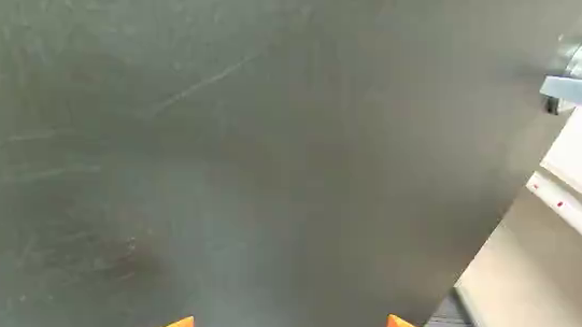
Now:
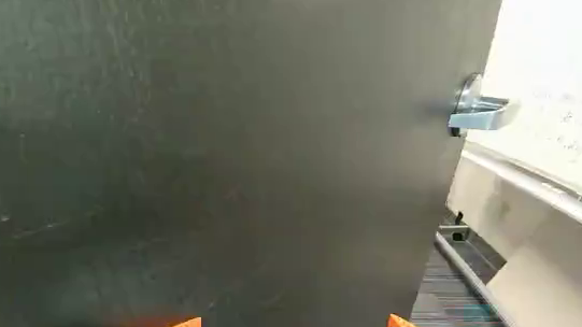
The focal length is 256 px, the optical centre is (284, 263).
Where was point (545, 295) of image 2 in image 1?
[489, 255]
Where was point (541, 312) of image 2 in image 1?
[482, 270]
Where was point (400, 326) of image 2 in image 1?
on the gripper
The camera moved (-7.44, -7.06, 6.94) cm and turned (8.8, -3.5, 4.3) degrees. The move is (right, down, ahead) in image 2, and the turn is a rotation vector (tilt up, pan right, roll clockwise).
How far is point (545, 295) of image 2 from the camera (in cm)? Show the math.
Same point in image 1: (489, 255)
Lens distortion: too large to triangulate
Depth ≈ 107.2 cm
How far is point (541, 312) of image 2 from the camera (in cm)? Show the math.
Same point in image 1: (482, 270)
Lens distortion: too large to triangulate
Depth ≈ 108.3 cm
